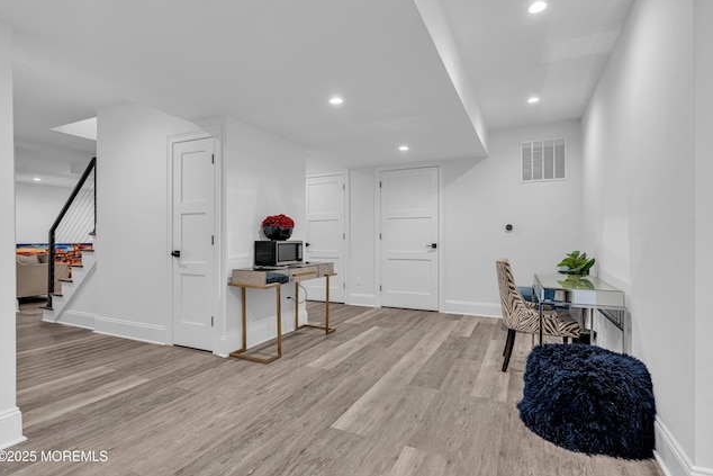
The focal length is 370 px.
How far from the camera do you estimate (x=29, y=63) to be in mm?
2532

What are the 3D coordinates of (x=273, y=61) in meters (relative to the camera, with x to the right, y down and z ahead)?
(-0.55, -1.17, 2.44)

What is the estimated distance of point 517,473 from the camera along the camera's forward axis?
175cm

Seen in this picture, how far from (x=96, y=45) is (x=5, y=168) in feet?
2.93

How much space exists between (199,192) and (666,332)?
12.1 ft

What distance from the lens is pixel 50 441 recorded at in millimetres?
2006

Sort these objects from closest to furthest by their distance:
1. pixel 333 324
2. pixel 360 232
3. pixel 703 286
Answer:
1. pixel 703 286
2. pixel 333 324
3. pixel 360 232

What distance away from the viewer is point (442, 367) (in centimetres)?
319

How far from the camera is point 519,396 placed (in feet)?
8.50

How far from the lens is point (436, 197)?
5.56 m

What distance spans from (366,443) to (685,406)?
1.47 m

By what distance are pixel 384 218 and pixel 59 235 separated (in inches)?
347

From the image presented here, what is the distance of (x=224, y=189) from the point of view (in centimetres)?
349

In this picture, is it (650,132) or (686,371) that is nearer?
(686,371)

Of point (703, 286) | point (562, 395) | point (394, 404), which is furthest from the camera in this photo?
point (394, 404)

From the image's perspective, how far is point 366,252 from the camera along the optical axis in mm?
6079

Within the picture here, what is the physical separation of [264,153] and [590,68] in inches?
128

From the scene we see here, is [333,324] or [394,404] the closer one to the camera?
[394,404]

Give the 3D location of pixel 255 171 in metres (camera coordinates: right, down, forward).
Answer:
(-1.06, -0.70, 3.86)

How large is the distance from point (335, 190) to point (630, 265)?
459 centimetres

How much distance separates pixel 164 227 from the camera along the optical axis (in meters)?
3.86

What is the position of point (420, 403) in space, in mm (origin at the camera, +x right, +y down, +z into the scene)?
(431, 1123, 2498)

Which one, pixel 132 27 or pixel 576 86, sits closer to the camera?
pixel 132 27
